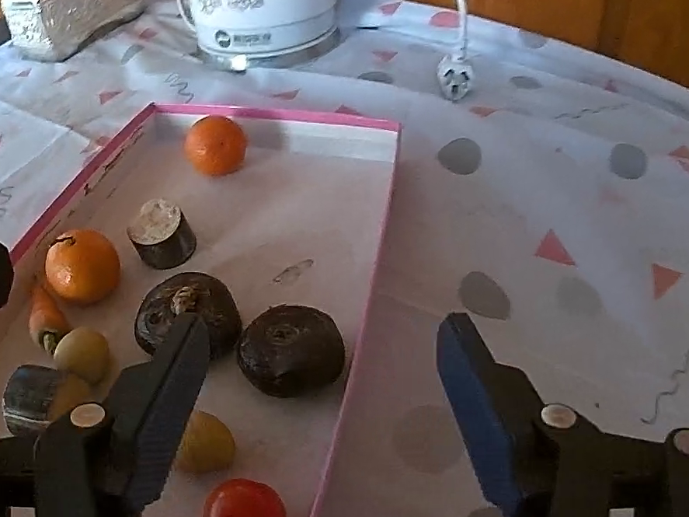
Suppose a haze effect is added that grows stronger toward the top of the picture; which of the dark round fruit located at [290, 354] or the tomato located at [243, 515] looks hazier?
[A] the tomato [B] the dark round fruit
[B] the dark round fruit
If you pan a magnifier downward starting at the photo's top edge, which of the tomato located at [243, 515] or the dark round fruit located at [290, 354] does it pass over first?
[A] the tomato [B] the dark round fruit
[B] the dark round fruit
